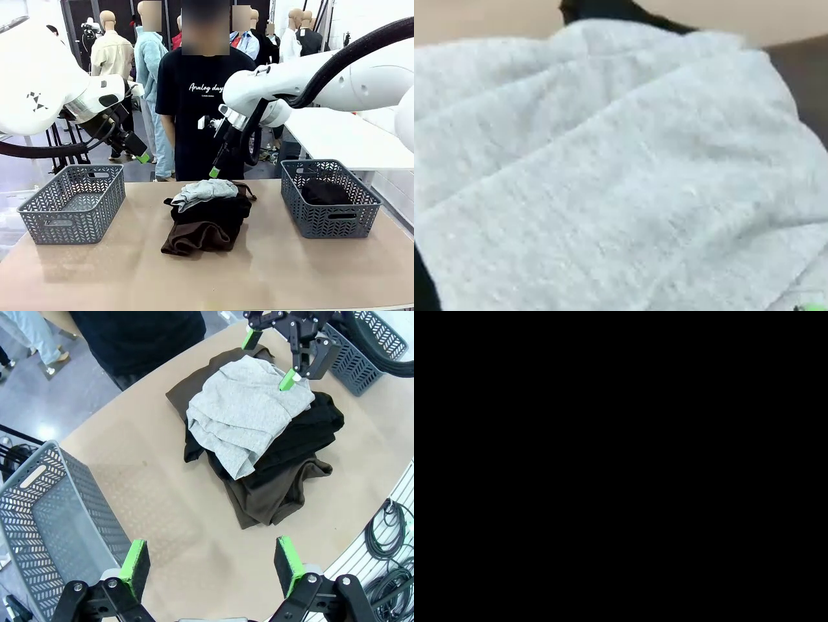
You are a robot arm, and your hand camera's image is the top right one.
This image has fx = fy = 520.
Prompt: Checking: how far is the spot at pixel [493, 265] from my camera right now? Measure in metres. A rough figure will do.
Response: 0.18 m

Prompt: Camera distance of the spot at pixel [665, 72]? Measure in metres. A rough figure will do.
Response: 0.23 m

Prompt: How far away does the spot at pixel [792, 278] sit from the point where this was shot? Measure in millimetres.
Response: 189 mm

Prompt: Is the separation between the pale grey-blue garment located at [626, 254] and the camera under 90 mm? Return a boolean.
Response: False

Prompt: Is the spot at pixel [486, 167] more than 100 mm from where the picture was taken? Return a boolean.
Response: True

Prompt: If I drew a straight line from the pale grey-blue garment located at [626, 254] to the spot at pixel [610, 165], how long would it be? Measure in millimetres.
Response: 37 mm

